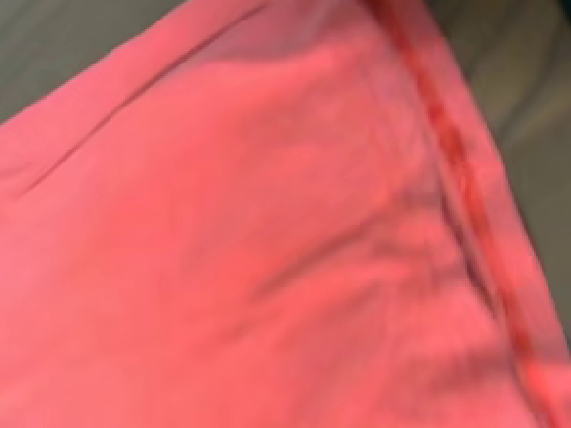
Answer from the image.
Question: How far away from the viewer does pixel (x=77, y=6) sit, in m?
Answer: 0.335 meters

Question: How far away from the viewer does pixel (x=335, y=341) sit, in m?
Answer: 0.268 meters

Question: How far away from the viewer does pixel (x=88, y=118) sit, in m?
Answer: 0.327 meters

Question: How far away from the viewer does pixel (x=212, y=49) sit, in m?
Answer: 0.301 meters

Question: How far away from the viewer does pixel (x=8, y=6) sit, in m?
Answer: 0.354 meters

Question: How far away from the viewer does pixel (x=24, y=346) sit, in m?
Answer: 0.335 meters

